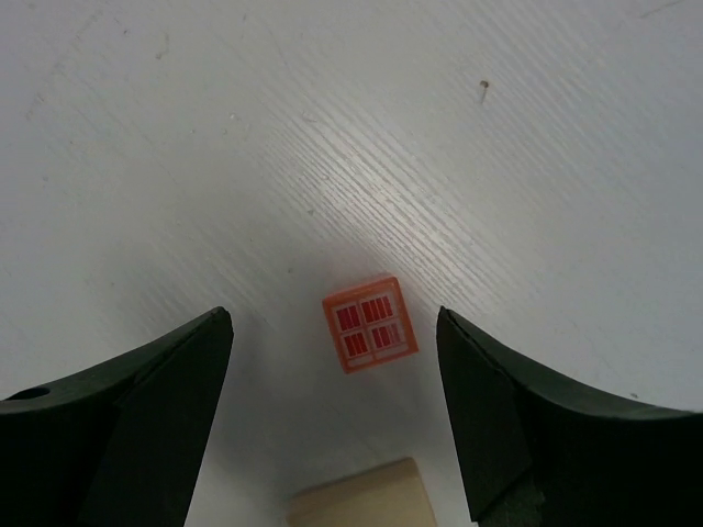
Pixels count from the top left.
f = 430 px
required lateral move for the orange cube ... right
